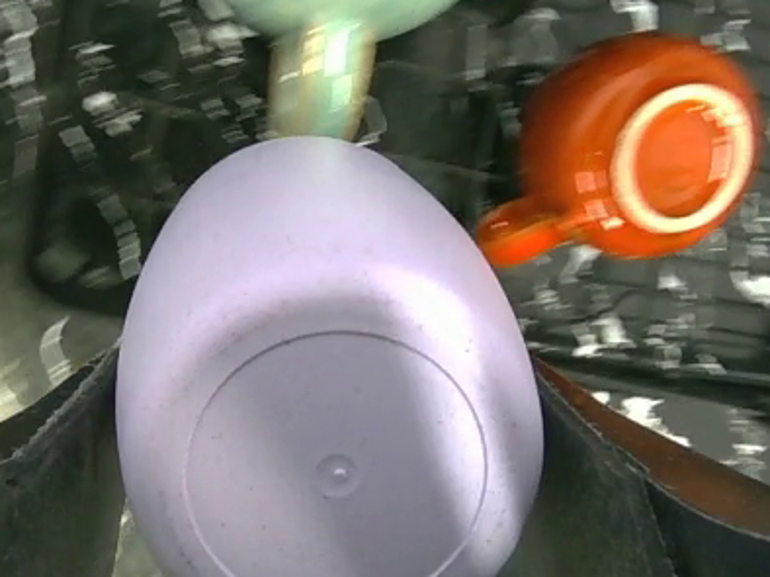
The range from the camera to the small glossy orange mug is 25 centimeters.
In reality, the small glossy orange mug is 8 centimeters wide.
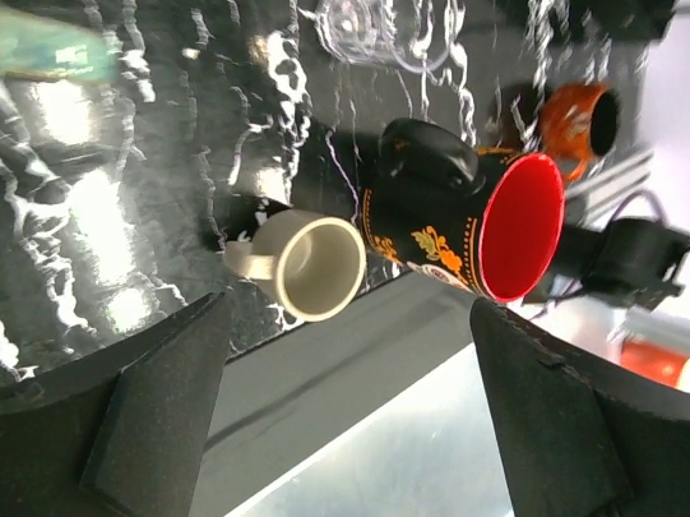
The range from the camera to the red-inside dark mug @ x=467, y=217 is 31 centimeters.
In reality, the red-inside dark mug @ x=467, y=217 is 9 centimeters wide.
